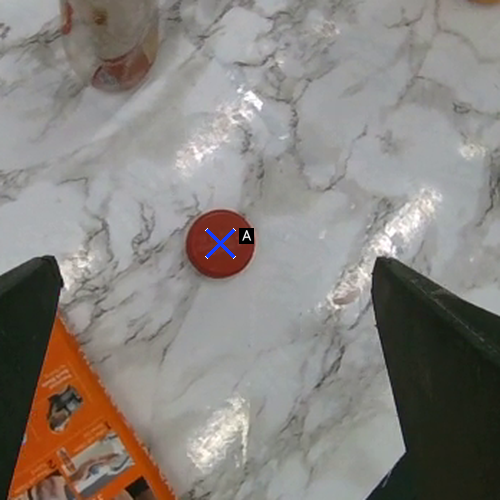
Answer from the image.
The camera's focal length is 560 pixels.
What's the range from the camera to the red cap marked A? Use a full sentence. The red cap marked A has a depth from the camera of 0.329 metres.
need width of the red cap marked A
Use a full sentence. From the image, the width of the red cap marked A is estimated at 0.040 metres.
